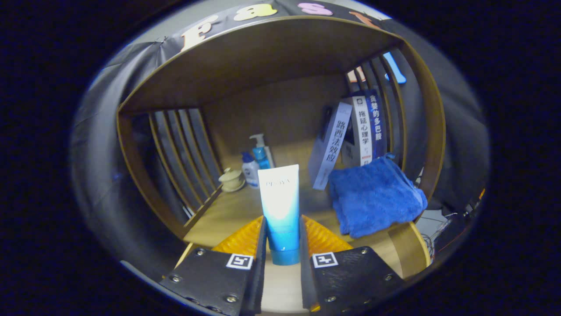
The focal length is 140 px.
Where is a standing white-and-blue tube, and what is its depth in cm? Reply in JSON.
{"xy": [280, 206], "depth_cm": 13.1}
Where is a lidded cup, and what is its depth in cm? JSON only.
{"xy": [231, 179], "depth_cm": 43.1}
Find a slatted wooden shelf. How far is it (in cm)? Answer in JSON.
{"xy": [280, 56], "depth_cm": 21.0}
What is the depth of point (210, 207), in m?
0.380
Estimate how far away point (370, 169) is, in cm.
27.7
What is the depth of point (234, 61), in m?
0.184
